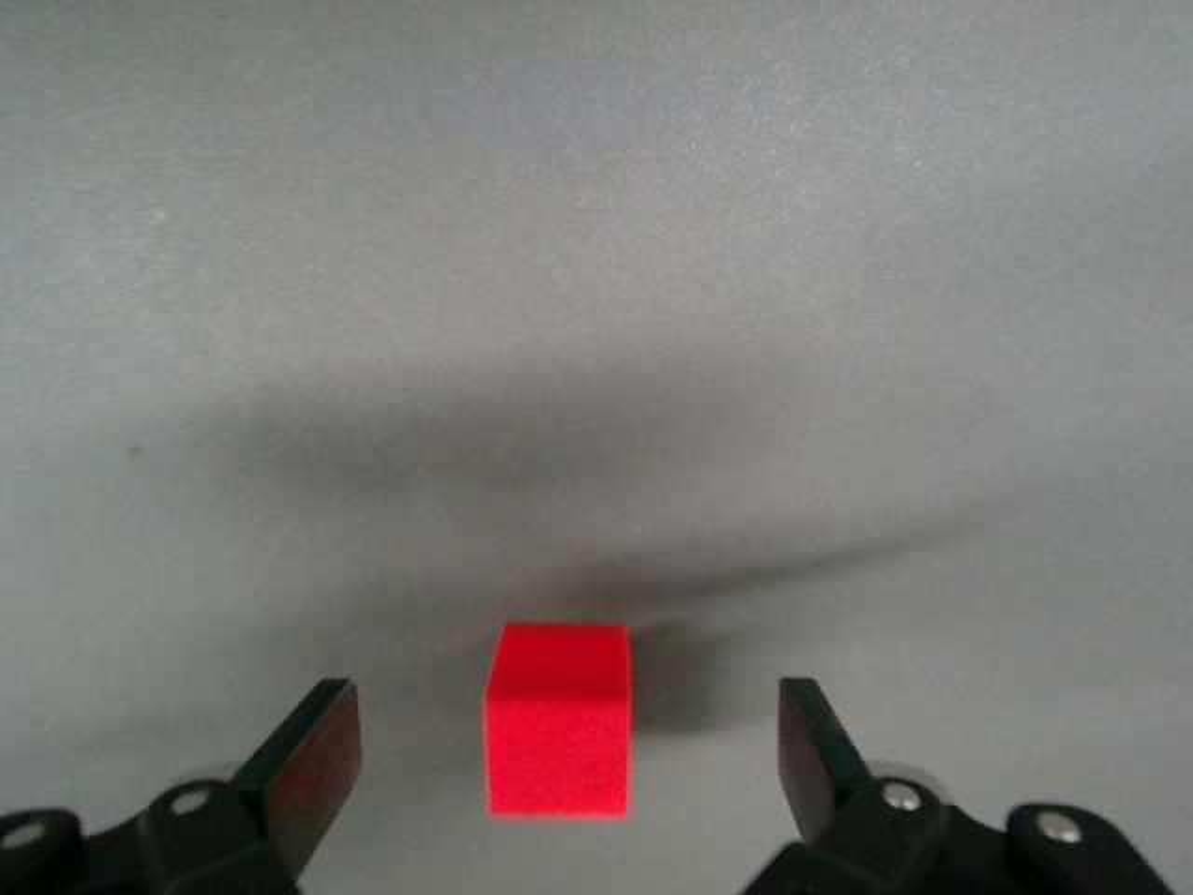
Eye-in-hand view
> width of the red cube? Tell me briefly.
Something like 33 millimetres.
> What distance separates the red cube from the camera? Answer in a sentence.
The depth is 165 millimetres.
